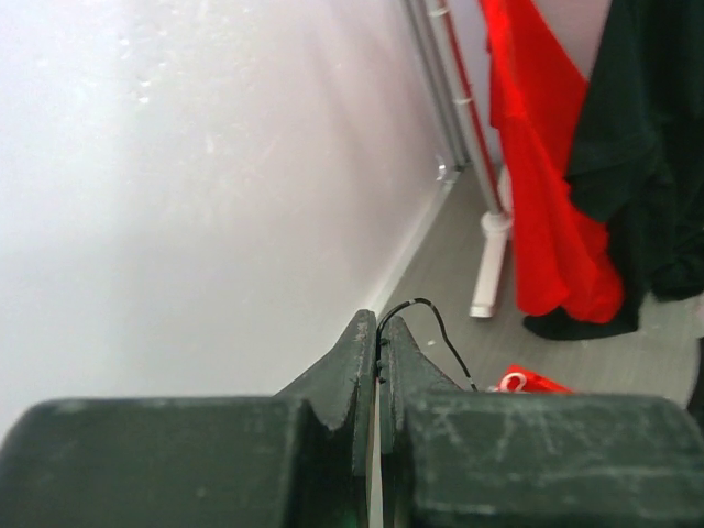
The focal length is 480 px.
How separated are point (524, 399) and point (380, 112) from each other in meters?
0.749

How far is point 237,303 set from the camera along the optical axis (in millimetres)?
578

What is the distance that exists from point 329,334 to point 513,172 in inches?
16.24

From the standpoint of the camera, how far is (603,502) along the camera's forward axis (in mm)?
29

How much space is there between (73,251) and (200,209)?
0.432 feet

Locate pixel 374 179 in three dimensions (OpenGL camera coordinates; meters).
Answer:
(0.037, 0.133, -0.753)

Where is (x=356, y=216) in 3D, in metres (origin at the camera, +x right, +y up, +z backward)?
(0.009, 0.073, -0.733)

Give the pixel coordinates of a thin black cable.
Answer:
(443, 330)

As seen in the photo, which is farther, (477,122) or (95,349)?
(477,122)

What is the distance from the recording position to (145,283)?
0.488 meters

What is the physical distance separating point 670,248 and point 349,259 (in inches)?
16.82

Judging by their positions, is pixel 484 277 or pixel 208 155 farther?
pixel 484 277

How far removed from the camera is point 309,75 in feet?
2.018

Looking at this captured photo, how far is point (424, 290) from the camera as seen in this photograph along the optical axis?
767 mm

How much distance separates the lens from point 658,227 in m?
0.507

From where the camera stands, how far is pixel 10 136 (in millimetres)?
385

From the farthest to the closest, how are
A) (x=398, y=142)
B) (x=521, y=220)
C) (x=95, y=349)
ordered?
(x=398, y=142) > (x=95, y=349) > (x=521, y=220)

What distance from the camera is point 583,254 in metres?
0.474
